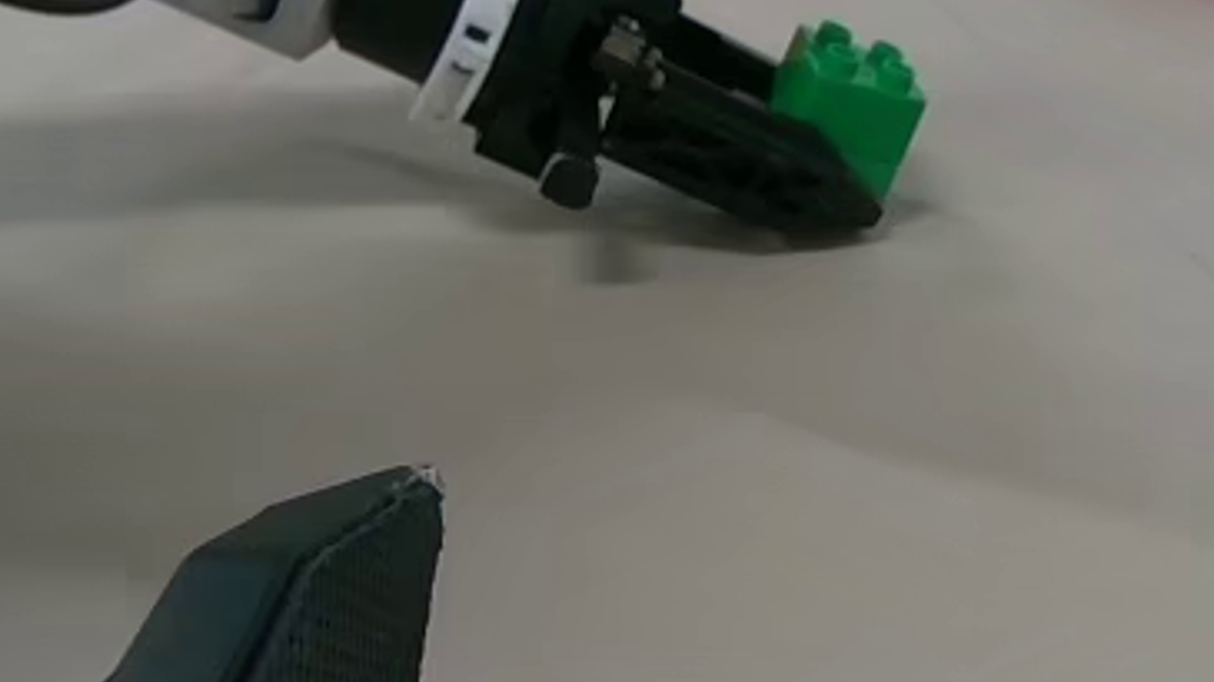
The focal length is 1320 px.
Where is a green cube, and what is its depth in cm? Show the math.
Pixel: (866, 101)
Opposite edges: (793, 43), (910, 142)
Apparent span = √((910 - 793)² + (142 - 43)²) = 153 px
True span ≈ 3.8 cm
Distance from the camera = focal length × true span / apparent span = 1320 × 3.8 / 153 = 32.8 cm
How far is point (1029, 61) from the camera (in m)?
0.43
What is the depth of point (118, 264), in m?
0.31
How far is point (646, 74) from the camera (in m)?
0.30
